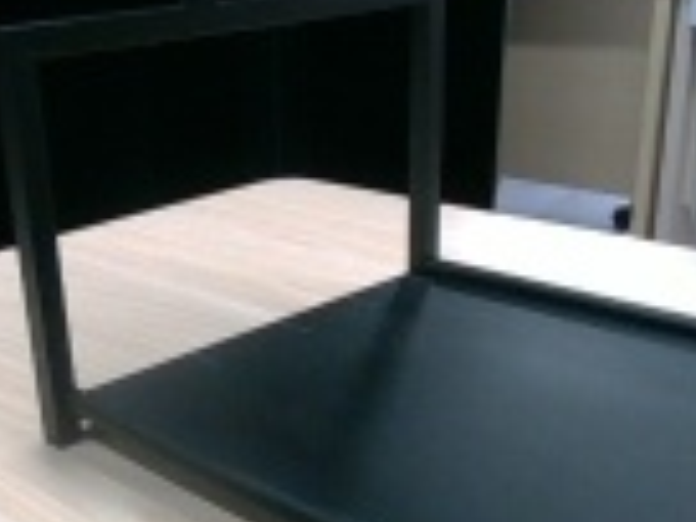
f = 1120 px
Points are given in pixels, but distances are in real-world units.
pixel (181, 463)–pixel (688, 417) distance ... 6 inches
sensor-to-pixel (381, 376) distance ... 15 inches
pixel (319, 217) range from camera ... 25 inches
